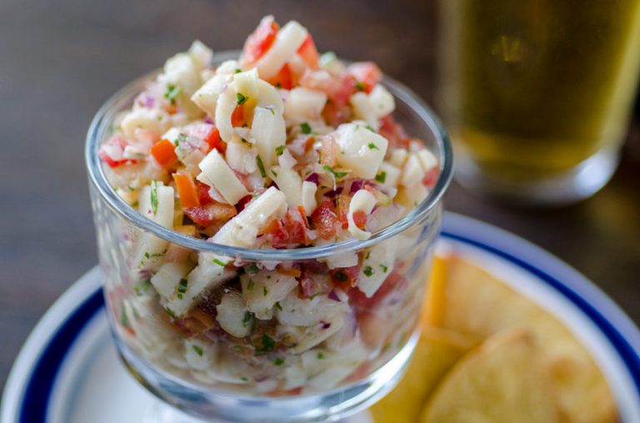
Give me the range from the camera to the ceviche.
288 mm
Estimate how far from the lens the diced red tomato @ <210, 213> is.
294 mm
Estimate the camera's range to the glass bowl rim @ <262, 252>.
281 mm
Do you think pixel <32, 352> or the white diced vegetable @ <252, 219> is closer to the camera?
the white diced vegetable @ <252, 219>
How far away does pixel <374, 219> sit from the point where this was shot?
304 mm
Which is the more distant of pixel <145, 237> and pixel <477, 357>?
pixel <477, 357>
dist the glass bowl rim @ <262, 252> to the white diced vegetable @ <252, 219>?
10 mm
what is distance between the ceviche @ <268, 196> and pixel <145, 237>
32 mm
